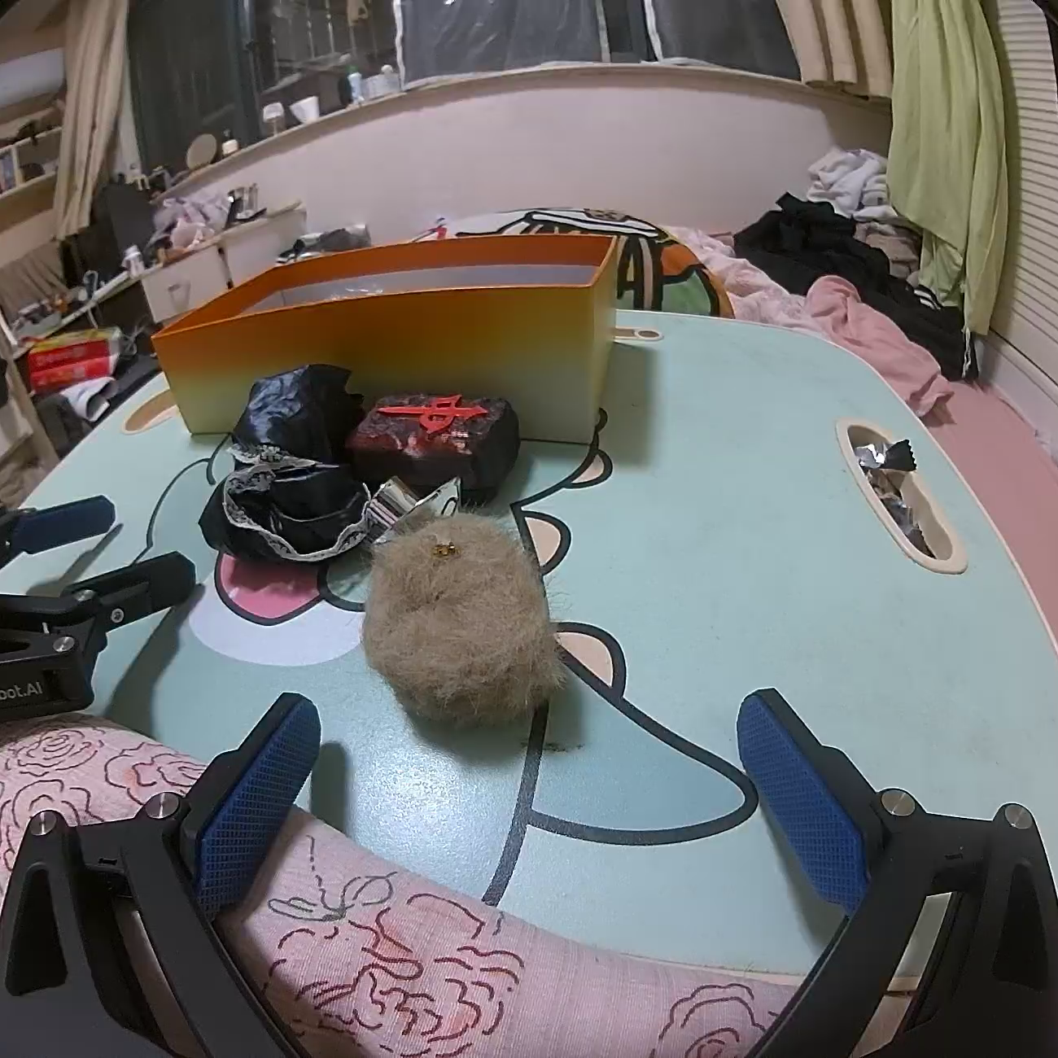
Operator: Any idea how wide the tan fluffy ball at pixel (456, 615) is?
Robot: 4.2 centimetres.
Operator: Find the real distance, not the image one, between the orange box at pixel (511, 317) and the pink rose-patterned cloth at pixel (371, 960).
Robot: 18.1 centimetres.
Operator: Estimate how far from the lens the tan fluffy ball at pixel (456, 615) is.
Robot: 10.8 centimetres.
